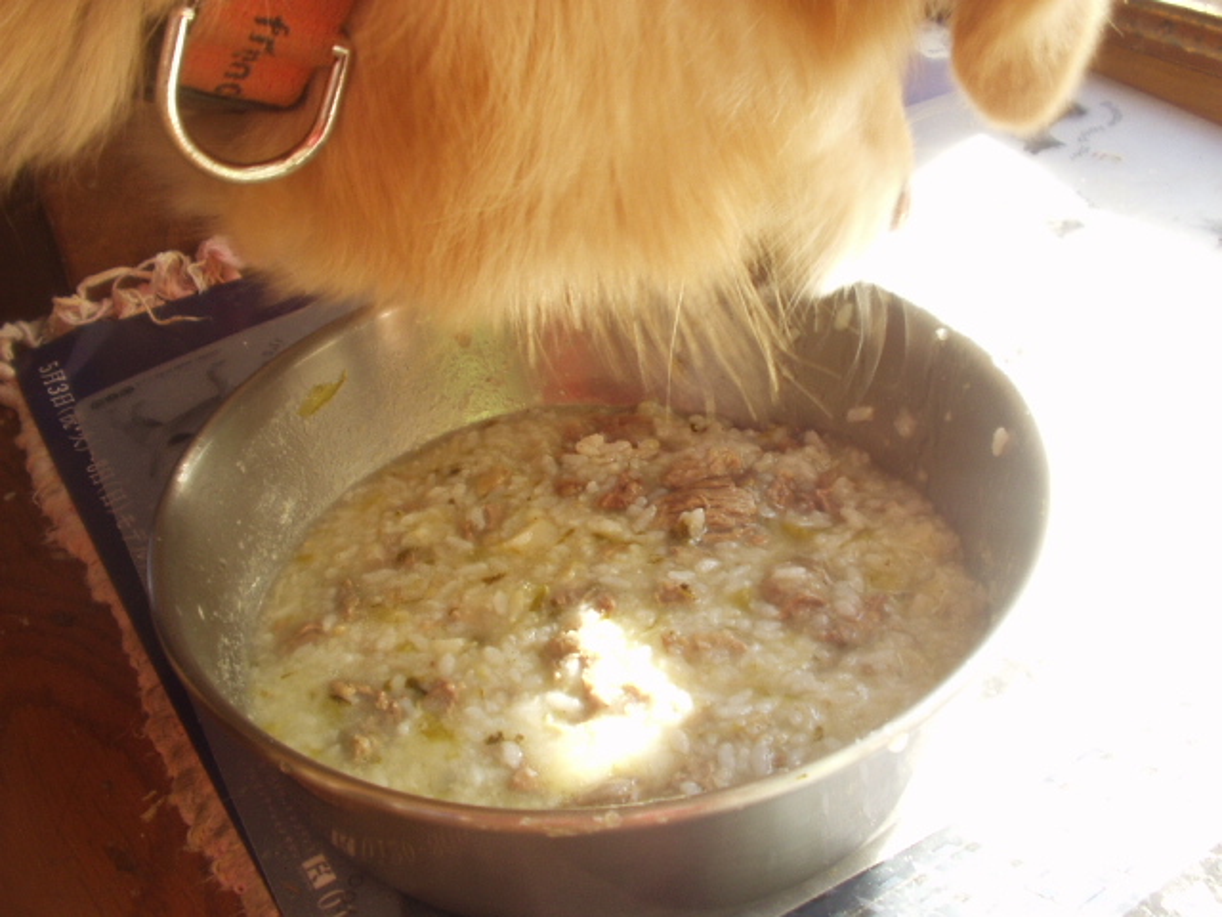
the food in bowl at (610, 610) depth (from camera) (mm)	352
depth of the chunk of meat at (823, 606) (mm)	348
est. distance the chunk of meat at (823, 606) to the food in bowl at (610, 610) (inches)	2
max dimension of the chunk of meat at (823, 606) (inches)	1
